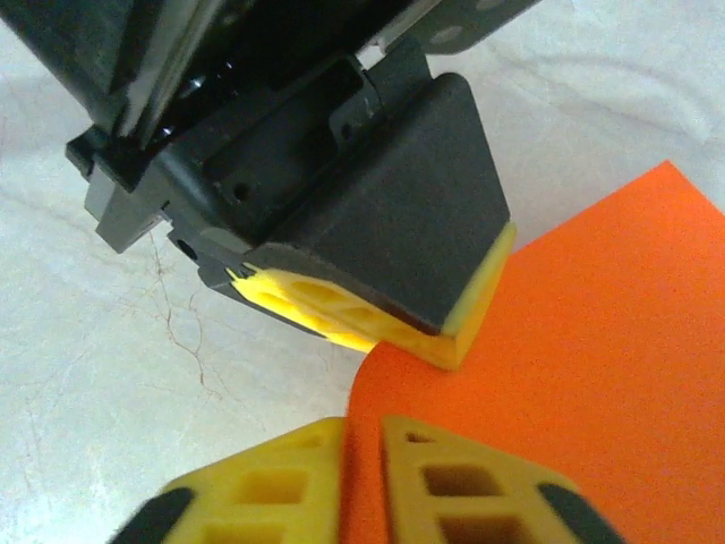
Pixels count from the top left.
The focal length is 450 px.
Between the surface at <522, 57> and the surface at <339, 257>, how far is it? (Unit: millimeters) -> 227 mm or so.
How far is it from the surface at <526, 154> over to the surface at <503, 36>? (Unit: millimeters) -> I get 94 mm.
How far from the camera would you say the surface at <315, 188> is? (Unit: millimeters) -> The depth is 78 mm.
